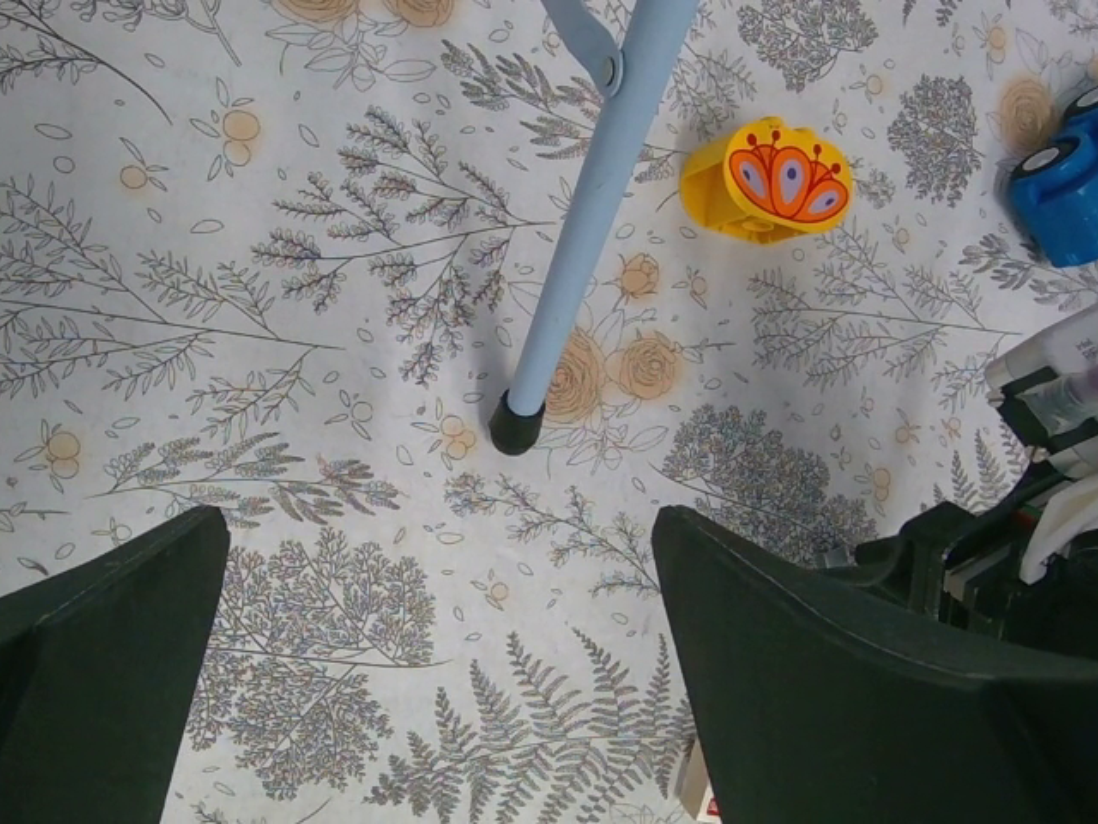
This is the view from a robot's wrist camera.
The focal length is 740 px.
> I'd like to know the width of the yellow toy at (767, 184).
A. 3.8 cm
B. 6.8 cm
B
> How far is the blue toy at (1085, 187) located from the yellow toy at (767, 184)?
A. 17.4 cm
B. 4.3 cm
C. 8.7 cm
A
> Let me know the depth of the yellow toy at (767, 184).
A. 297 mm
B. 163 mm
A
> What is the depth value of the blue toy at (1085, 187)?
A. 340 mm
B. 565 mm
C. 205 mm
A
